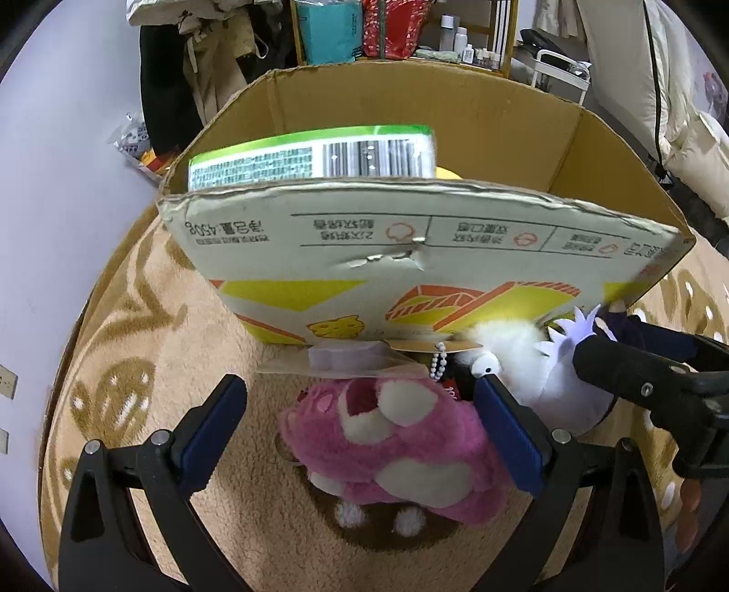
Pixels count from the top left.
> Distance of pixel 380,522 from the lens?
0.111 m
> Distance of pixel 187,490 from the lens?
0.052 m
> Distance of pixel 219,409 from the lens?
0.081 m
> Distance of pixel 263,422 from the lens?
0.138 m
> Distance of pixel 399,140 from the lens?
0.065 m
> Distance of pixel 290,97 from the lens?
0.152 m
